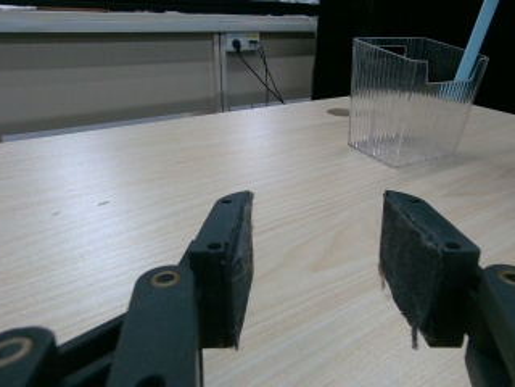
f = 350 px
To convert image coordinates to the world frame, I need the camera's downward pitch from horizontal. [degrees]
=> ~28 degrees.
